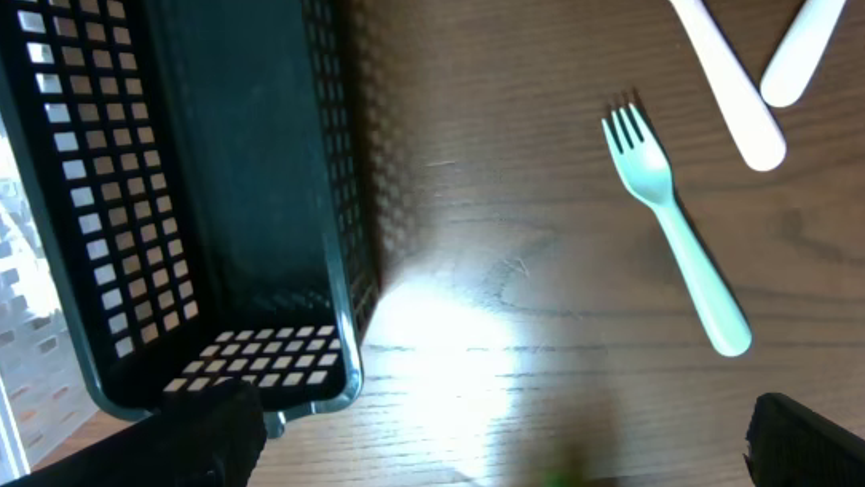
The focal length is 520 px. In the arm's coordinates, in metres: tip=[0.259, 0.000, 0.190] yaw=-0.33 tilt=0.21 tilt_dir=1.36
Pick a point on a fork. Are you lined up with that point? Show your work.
Fork: at (639, 157)
Where the gripper would land: (512, 221)
Offset right in the image ≈ 0.068 m
Offset up in the image ≈ 0.036 m
Image right, in the arm's axes = (cos(yaw), sin(yaw)) = (cos(-0.33), sin(-0.33)) = (0.946, -0.324)
Image up, in the arm's axes = (-sin(yaw), cos(yaw)) = (0.324, 0.946)
Move = offset right × image right + offset up × image up = 0.068 × (0.946, -0.324) + 0.036 × (0.324, 0.946) = (0.076, 0.012) m
Target = tip + move = (0.259, 0.000) + (0.076, 0.012) = (0.335, 0.012) m
Length of the move = √(0.076² + 0.012²) = 0.077 m
Lined up (within 0.02 m)? 0.077 ≥ 0.02, so no
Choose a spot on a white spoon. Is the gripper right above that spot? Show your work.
White spoon: at (738, 109)
Where the gripper would land: (512, 221)
Offset right in the image ≈ 0.117 m
Offset up in the image ≈ 0.061 m
Image right, in the arm's axes = (cos(yaw), sin(yaw)) = (cos(-0.33), sin(-0.33)) = (0.946, -0.324)
Image up, in the arm's axes = (-sin(yaw), cos(yaw)) = (0.324, 0.946)
Move = offset right × image right + offset up × image up = 0.117 × (0.946, -0.324) + 0.061 × (0.324, 0.946) = (0.130, 0.020) m
Target = tip + move = (0.259, 0.000) + (0.130, 0.020) = (0.389, 0.020) m
Length of the move = √(0.130² + 0.020²) = 0.132 m
Lined up (within 0.02 m)? 0.132 ≥ 0.02, so no
